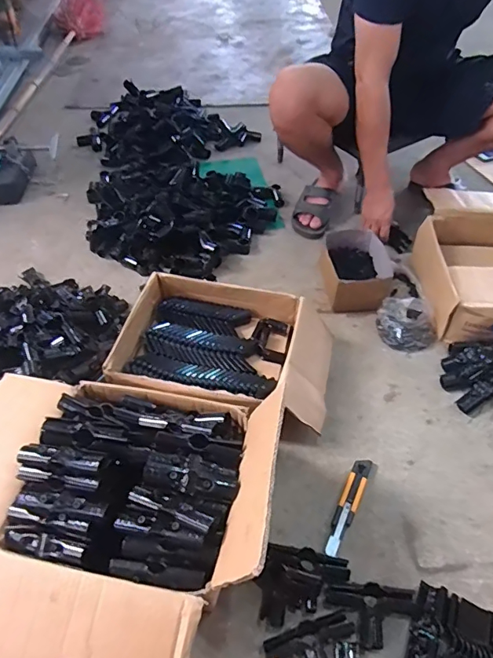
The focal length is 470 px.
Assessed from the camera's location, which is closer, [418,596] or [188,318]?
[418,596]

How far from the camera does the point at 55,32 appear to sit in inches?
92.03

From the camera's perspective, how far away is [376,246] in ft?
3.908

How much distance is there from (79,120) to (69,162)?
20.6 centimetres

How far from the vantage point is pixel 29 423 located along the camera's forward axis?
29.61 inches

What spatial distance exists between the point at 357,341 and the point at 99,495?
0.636m

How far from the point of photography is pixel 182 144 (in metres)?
1.513

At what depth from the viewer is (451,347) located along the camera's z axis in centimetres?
101.5

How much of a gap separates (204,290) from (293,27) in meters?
1.976

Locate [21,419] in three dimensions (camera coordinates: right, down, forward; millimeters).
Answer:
(-361, 146, 755)

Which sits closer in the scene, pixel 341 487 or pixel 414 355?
pixel 341 487

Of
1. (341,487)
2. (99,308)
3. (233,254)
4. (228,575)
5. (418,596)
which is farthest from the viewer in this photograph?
(233,254)

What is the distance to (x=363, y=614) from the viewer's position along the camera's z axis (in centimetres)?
69.8

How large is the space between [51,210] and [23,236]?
18.6 cm

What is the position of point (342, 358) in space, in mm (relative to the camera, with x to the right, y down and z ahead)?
(209, 64, 1020)

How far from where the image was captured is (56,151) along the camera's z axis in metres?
1.446

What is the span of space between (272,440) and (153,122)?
126.5 cm

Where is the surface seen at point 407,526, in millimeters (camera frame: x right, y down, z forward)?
(275, 339, 806)

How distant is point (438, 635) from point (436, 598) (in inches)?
1.92

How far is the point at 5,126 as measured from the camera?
5.709 ft

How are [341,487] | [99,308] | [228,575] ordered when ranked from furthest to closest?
[99,308], [341,487], [228,575]

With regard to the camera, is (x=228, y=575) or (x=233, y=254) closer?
(x=228, y=575)

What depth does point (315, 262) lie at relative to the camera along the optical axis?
1.189 metres
